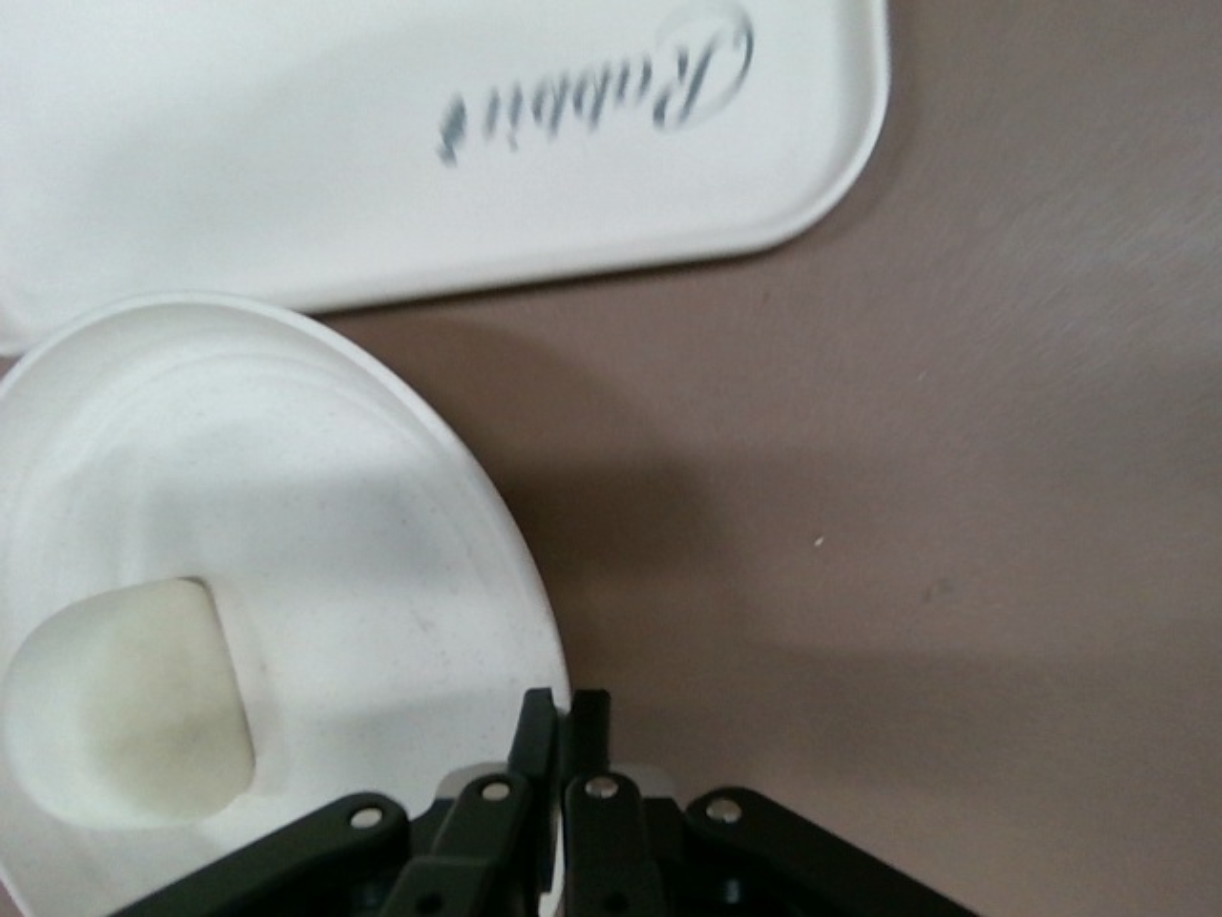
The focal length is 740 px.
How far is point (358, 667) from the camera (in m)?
0.21
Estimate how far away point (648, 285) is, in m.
0.19
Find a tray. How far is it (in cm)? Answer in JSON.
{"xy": [382, 134], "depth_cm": 20.1}
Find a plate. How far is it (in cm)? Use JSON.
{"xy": [287, 459], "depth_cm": 19.6}
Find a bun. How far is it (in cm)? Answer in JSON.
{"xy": [134, 709], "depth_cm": 17.6}
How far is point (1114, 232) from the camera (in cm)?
16.0
